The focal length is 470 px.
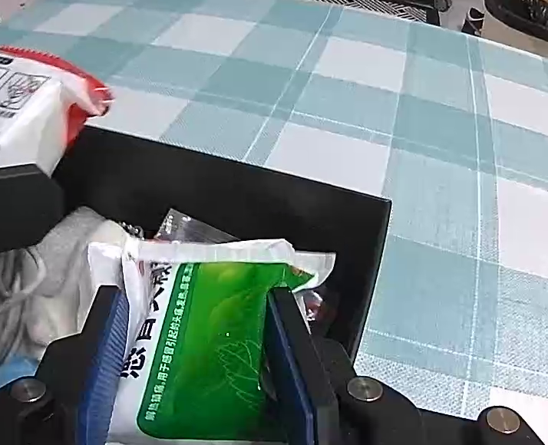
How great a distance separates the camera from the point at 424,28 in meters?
0.440

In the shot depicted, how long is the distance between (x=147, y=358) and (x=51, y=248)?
60 mm

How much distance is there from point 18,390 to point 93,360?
1.7 centimetres

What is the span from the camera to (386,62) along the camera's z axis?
0.384m

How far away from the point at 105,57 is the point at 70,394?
357 mm

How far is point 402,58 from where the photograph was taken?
15.40 inches

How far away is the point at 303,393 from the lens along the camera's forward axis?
84mm

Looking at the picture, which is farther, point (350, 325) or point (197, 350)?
point (350, 325)

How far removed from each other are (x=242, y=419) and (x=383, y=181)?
0.669ft

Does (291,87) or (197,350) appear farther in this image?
(291,87)

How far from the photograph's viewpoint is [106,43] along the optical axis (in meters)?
0.389

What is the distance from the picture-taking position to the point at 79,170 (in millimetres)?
198

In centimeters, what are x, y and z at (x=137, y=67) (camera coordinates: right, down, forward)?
(-11.0, -12.7, 36.0)

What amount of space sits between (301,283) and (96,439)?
7.6 centimetres

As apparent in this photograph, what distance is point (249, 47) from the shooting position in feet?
1.272

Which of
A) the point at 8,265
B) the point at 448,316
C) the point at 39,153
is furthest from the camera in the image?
the point at 448,316

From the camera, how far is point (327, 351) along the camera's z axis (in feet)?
0.322

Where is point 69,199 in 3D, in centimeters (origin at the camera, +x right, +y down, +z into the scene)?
(-9.9, -1.0, 21.4)

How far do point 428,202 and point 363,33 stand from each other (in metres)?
0.227

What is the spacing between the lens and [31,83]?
0.336ft

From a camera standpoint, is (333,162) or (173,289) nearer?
(173,289)

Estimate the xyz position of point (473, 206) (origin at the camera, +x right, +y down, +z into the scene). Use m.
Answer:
(0.123, -0.008, 0.270)

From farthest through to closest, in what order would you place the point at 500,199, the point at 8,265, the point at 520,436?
the point at 500,199 → the point at 8,265 → the point at 520,436
